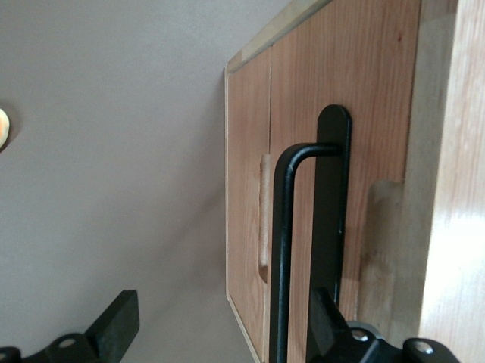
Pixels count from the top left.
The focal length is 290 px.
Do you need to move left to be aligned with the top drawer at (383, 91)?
No
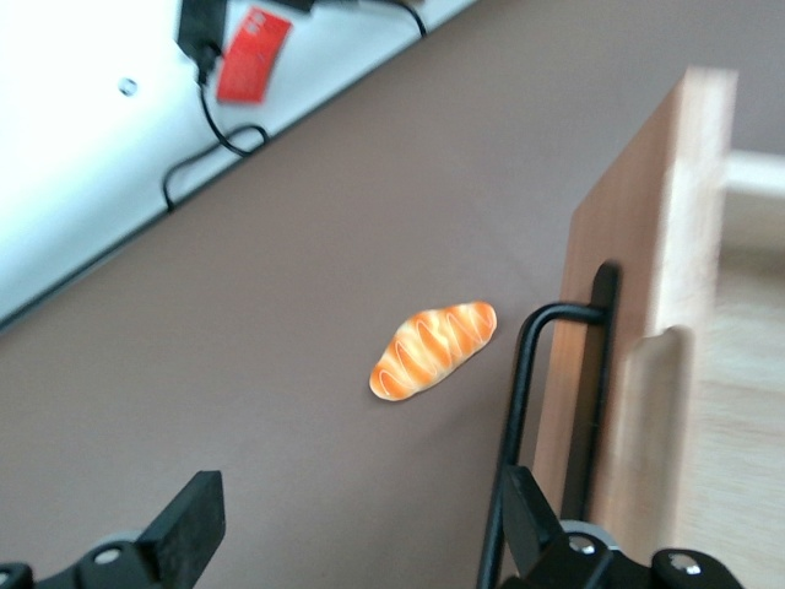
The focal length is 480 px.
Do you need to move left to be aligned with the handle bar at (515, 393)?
No
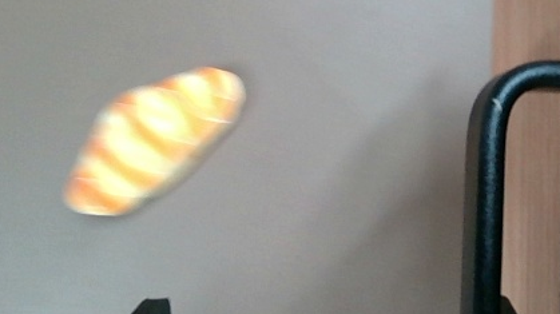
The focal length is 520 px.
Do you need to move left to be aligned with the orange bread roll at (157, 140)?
Yes
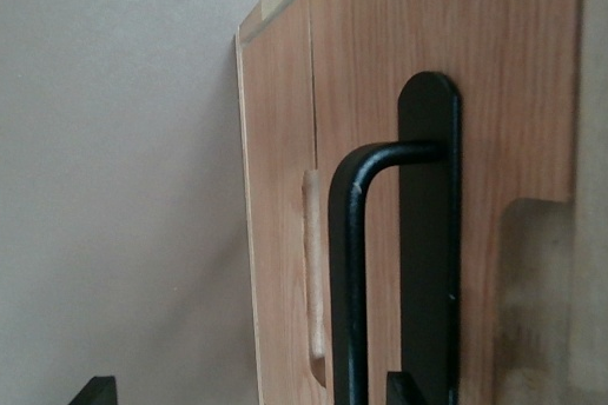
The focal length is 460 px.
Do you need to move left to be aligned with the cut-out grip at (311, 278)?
No
